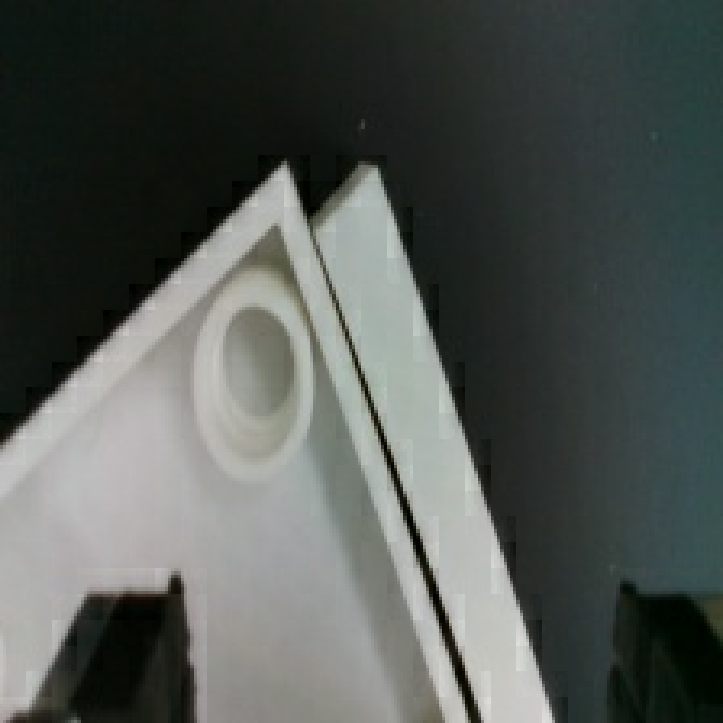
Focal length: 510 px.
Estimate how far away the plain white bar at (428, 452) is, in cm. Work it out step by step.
Actual span ≈ 2.3 cm
Edge pixels: (393, 464), (467, 440)
Span in the image = √((467 − 393)² + (464 − 440)²) = 78 px
Depth = focal length × actual span ÷ span in the image = 510 × 2.3 ÷ 78 = 15.0 cm
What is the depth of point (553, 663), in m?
0.203
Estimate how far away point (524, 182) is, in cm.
17.7
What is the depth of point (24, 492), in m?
0.162
